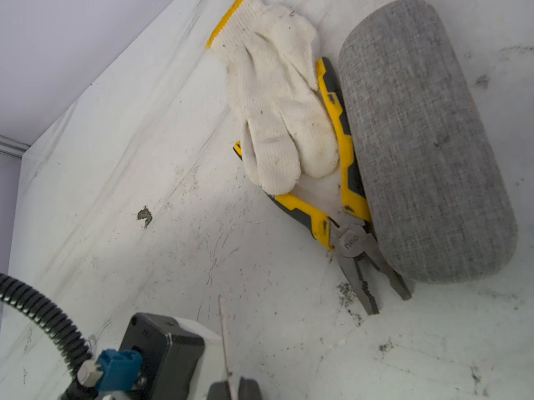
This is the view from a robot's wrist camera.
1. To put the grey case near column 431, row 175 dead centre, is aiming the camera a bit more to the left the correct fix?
No
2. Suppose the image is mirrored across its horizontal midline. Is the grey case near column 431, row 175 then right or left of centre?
Right
